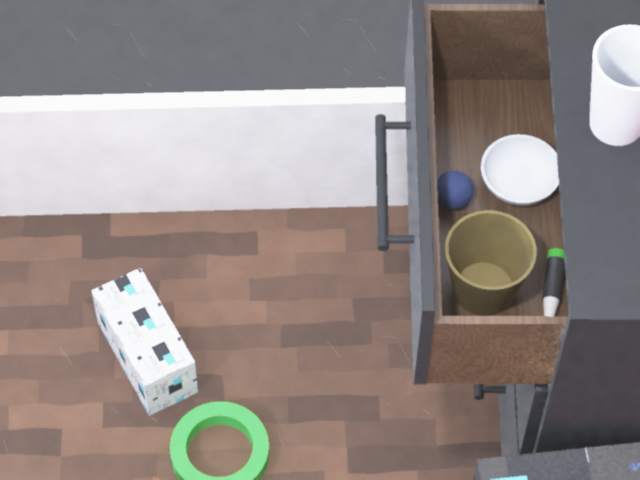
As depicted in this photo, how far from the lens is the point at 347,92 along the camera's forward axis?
2.148 meters

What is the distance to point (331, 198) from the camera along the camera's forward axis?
2.316 metres

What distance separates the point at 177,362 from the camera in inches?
84.03

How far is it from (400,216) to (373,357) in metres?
0.196

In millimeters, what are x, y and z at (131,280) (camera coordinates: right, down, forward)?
(-216, 46, 2187)

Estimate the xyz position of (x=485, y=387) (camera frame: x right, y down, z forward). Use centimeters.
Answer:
(18.3, 16.3, 211.0)

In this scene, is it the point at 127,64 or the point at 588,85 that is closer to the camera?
the point at 588,85

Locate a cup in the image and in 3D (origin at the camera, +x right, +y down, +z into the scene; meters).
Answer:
[488,260], at (0.167, 0.020, 1.894)

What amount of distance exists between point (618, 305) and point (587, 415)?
0.200 meters

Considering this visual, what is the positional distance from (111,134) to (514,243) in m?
0.549

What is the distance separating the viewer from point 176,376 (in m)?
2.142

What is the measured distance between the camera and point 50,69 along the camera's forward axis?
316.8cm

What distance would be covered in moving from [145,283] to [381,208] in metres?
0.440

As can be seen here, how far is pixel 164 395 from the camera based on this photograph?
2166 mm

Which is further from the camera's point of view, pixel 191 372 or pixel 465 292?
pixel 191 372

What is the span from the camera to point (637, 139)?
5.855 feet

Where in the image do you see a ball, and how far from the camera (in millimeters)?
(454, 190), 1901 millimeters

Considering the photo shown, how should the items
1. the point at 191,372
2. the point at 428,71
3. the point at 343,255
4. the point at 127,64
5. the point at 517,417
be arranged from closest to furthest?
the point at 428,71 < the point at 517,417 < the point at 191,372 < the point at 343,255 < the point at 127,64

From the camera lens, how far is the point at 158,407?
7.161ft
